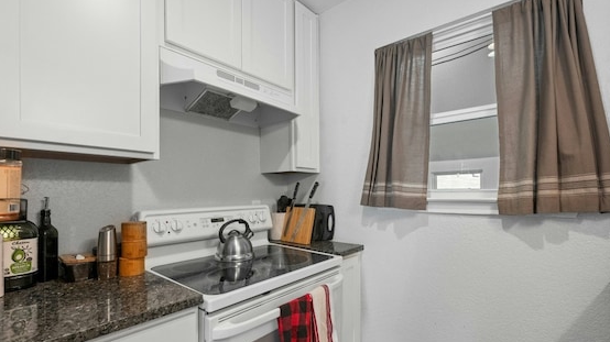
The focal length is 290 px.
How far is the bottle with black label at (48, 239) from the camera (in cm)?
109.9
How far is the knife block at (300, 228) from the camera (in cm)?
189.4
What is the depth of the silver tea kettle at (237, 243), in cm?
141.3
